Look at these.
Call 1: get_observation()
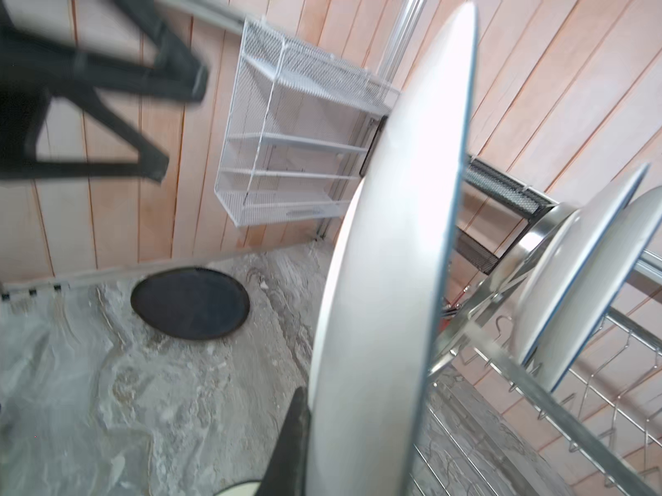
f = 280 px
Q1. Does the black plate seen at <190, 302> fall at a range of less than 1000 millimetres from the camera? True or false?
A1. True.

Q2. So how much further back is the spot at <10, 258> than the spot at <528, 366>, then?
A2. About 228 millimetres.

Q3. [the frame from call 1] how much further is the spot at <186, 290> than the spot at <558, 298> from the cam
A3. About 328 millimetres.

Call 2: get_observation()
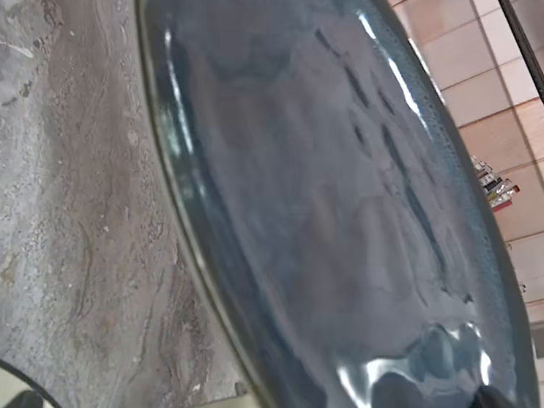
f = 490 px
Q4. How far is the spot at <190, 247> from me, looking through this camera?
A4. About 79 millimetres.

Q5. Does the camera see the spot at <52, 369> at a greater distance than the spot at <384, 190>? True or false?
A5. True.

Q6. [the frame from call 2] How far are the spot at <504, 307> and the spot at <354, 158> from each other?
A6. About 79 millimetres.

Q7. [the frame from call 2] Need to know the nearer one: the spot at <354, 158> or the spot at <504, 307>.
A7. The spot at <354, 158>.

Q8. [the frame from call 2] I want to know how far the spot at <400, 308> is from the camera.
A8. About 123 millimetres.

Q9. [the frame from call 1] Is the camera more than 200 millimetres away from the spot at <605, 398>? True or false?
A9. True.

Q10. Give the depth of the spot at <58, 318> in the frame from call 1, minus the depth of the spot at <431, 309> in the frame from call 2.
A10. 270 millimetres.

